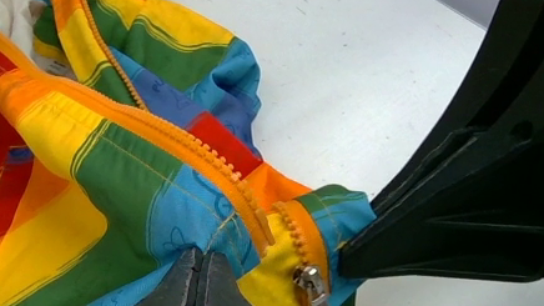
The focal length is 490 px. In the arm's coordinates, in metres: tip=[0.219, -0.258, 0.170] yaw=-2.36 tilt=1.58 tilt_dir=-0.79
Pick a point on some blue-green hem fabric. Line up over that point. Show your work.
Blue-green hem fabric: at (160, 241)
Going straight down, the gripper lands at: (205, 263)
Offset right in the image ≈ -0.014 m
Offset up in the image ≈ 0.008 m
Image right, in the arm's axes = (cos(yaw), sin(yaw)) = (cos(-2.36), sin(-2.36)) = (-0.710, -0.704)
Image up, in the arm's axes = (-sin(yaw), cos(yaw)) = (0.704, -0.710)
Move = offset right × image right + offset up × image up = -0.014 × (-0.710, -0.704) + 0.008 × (0.704, -0.710) = (0.016, 0.004) m
New position = tip + move = (0.219, -0.258) + (0.016, 0.004) = (0.235, -0.254) m
Distance to move = √(0.016² + 0.004²) = 0.016 m
Lined up to begin with (within 0.02 m)? 0.016 < 0.02, so yes
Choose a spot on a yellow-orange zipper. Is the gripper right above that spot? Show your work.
Yellow-orange zipper: at (170, 136)
Going straight down, the gripper lands at: (205, 263)
Offset right in the image ≈ -0.015 m
Offset up in the image ≈ 0.042 m
Image right, in the arm's axes = (cos(yaw), sin(yaw)) = (cos(-2.36), sin(-2.36)) = (-0.710, -0.704)
Image up, in the arm's axes = (-sin(yaw), cos(yaw)) = (0.704, -0.710)
Move = offset right × image right + offset up × image up = -0.015 × (-0.710, -0.704) + 0.042 × (0.704, -0.710) = (0.040, -0.019) m
New position = tip + move = (0.219, -0.258) + (0.040, -0.019) = (0.259, -0.277) m
Distance to move = √(0.040² + (-0.019)²) = 0.044 m
Lined up (within 0.02 m)? 0.044 ≥ 0.02, so no
